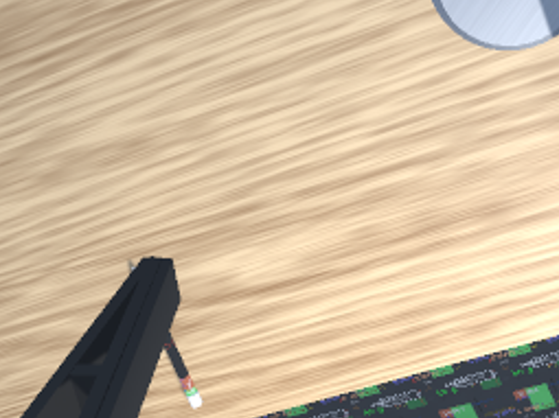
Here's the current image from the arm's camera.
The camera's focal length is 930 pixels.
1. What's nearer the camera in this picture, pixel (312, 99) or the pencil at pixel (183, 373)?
Pixel (312, 99).
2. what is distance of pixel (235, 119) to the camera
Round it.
About 22 in.
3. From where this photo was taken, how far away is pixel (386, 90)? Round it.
About 21 in.
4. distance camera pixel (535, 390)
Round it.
About 73 in.
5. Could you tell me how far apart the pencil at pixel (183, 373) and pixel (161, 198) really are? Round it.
About 6 in.
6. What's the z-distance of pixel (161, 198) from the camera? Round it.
About 23 in.
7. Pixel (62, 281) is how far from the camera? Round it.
About 25 in.
